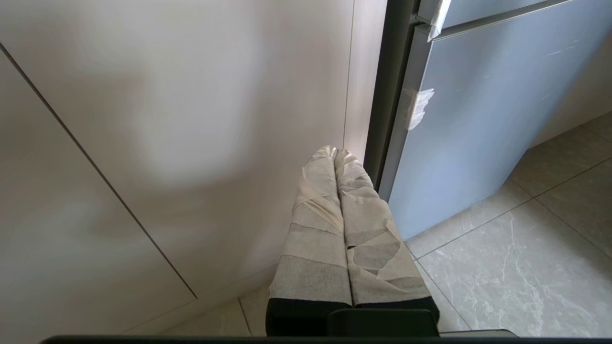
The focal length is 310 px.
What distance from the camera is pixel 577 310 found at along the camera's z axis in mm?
1005

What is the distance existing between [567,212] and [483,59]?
0.998m

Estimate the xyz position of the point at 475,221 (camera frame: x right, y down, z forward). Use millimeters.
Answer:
(673, 191, 1228)

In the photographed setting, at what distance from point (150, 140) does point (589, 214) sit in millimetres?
1569

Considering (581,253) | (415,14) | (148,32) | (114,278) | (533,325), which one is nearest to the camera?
(148,32)

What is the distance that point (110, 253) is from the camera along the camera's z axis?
657 millimetres

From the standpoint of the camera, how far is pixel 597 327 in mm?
972

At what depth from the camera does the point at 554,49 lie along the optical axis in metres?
0.737

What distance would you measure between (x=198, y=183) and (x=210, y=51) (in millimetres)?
268

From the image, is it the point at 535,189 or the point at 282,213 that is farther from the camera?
the point at 535,189

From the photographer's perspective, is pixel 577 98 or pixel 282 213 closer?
pixel 282 213

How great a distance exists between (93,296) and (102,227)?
0.236 metres

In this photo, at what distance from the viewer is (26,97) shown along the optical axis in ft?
1.330

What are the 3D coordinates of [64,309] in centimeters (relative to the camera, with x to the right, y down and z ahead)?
(-51.9, 30.2, 70.7)

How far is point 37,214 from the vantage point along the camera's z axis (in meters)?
0.524

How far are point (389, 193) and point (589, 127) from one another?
139.6 cm

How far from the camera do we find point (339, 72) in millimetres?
606

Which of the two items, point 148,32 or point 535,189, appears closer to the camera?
point 148,32

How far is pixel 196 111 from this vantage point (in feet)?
1.721

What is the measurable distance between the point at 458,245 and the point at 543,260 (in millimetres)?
287

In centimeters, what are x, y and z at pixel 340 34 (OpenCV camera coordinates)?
(6.7, -23.6, 54.8)

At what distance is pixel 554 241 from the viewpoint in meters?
1.165

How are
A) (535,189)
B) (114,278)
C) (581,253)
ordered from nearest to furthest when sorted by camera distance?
1. (114,278)
2. (581,253)
3. (535,189)
